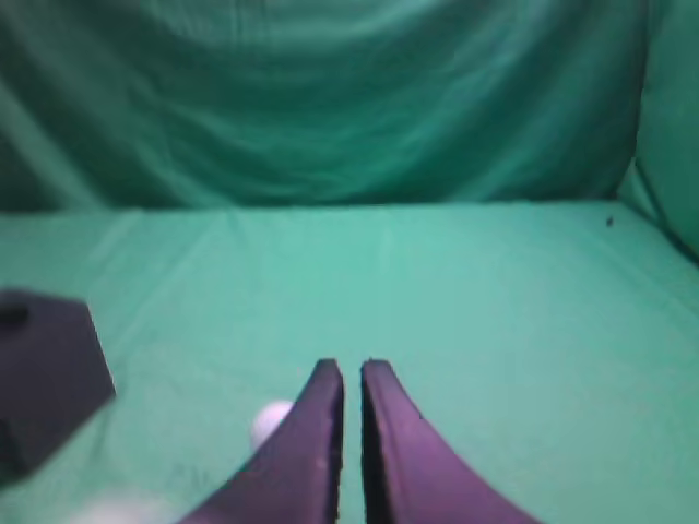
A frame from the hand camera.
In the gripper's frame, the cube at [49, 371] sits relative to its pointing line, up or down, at 15.9 cm down.
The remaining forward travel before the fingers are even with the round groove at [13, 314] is 20.4 cm.
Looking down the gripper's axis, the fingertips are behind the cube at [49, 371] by 20.4 cm.
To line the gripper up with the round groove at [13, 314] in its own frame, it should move 21.1 cm left and 11.4 cm down.
